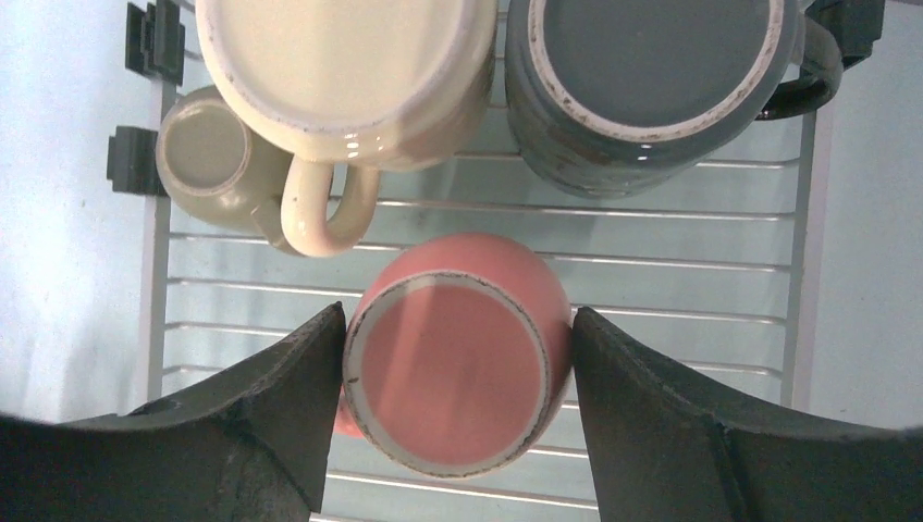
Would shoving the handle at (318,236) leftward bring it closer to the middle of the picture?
no
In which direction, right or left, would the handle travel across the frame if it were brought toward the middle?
right
